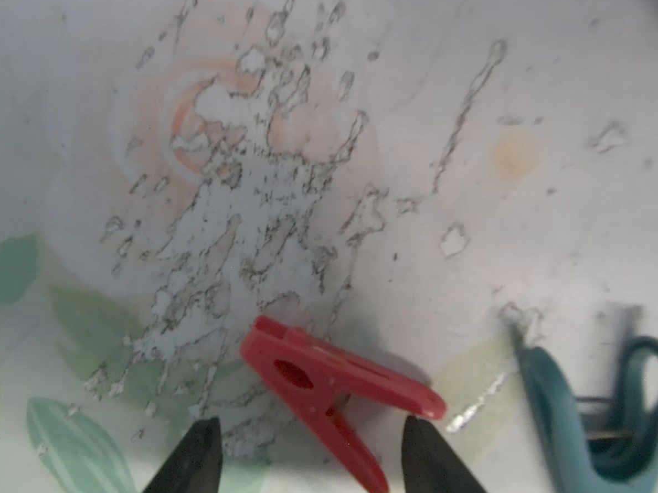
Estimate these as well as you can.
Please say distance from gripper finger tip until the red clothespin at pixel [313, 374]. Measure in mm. 10
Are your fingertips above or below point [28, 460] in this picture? above
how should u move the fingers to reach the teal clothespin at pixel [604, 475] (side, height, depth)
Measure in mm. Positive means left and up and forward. (-74, -10, -7)
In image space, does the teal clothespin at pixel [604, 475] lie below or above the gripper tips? below
